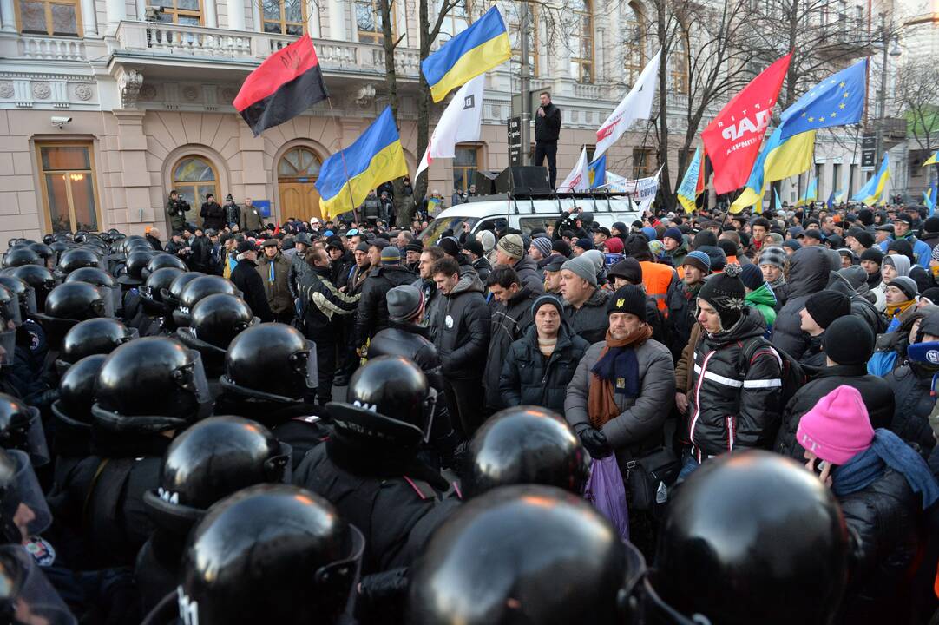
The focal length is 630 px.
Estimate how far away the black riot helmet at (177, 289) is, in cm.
485.5
